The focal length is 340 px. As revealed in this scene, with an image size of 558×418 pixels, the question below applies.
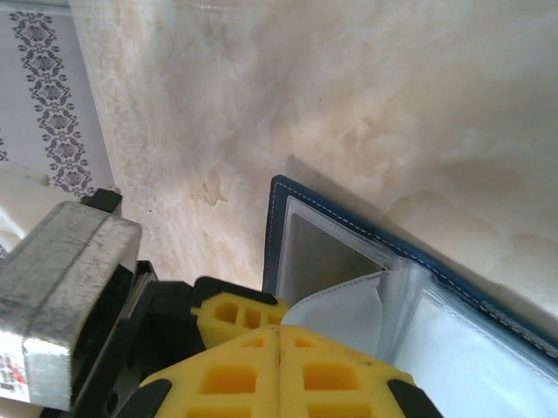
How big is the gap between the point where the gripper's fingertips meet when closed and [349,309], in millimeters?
43

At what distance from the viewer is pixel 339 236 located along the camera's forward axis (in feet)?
0.501

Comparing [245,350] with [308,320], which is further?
[308,320]

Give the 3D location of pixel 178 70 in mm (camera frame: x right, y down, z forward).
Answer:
(-81, -113, 273)

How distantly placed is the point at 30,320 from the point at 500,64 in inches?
5.14

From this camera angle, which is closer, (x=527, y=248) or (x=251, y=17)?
(x=527, y=248)

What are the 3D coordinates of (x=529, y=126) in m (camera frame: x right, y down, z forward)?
(0.063, -0.022, 0.086)

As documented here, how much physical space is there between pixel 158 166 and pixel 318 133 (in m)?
0.284

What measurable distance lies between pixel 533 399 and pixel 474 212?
0.055 metres

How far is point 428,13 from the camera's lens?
0.328 ft

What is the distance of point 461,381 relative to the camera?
0.376 feet

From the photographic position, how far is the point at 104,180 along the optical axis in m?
0.735

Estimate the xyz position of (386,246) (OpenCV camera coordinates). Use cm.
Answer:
(4.2, 1.3, 13.3)

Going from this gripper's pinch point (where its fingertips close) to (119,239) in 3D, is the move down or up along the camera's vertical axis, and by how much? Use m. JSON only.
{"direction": "up", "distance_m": 0.028}

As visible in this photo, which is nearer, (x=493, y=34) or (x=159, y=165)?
(x=493, y=34)

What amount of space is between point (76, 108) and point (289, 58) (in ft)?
2.347

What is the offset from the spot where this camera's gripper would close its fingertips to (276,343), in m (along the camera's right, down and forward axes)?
(-0.001, -0.006, -0.015)

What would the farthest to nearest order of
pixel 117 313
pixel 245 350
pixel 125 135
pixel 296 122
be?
pixel 125 135, pixel 296 122, pixel 117 313, pixel 245 350

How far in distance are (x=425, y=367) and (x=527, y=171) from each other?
0.256 feet

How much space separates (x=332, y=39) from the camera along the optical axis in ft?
0.436

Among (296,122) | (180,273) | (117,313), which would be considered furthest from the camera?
(180,273)

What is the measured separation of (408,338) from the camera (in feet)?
0.423

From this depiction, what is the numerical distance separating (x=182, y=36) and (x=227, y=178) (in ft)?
0.365

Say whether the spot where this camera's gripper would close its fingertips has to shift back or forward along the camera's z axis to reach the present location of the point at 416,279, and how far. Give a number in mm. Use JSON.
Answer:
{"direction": "forward", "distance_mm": 28}

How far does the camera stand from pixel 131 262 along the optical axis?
11.6 centimetres

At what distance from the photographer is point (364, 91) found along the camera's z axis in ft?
0.413

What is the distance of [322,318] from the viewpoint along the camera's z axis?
0.404 ft
